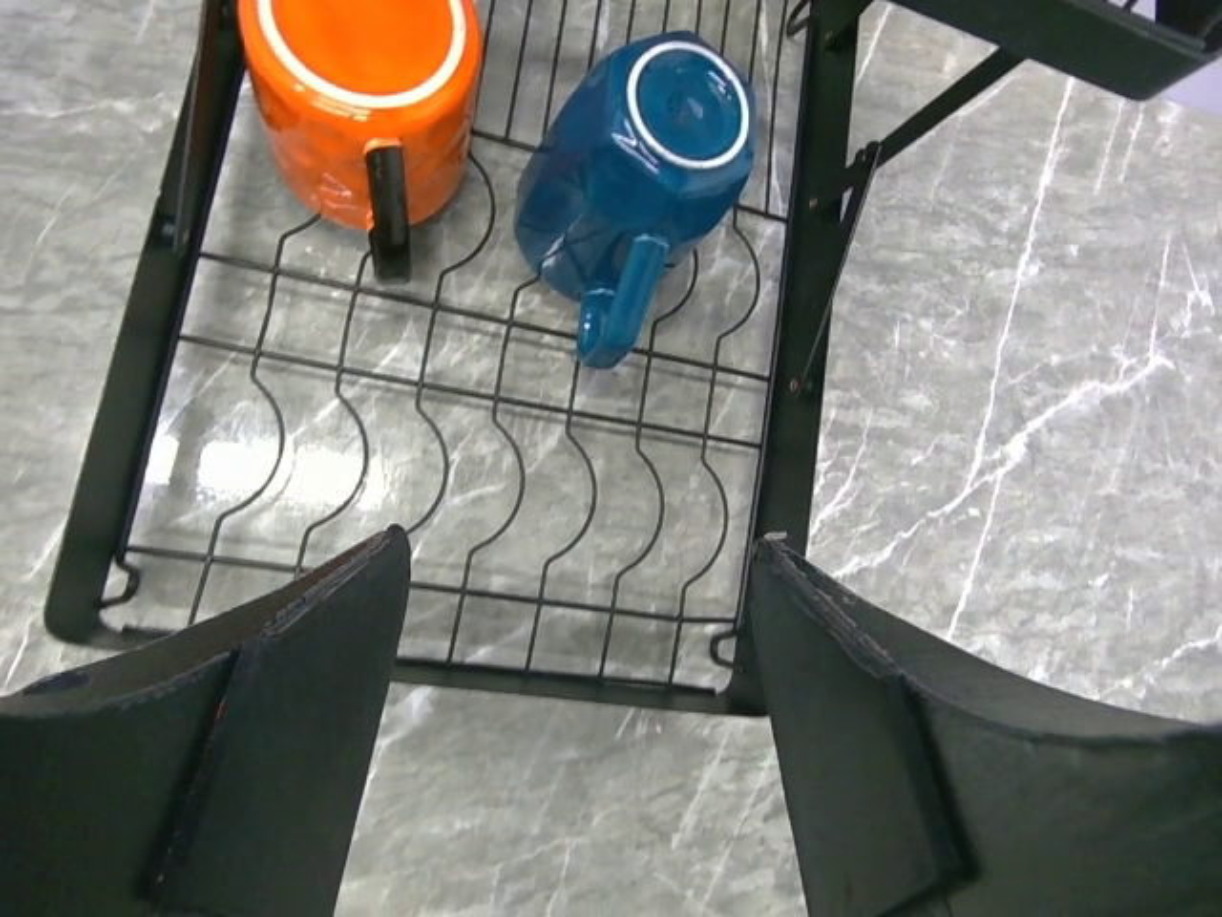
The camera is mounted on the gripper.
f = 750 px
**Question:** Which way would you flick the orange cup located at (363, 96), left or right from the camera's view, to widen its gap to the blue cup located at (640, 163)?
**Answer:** left

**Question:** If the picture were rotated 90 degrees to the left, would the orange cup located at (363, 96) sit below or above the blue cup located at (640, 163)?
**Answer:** below

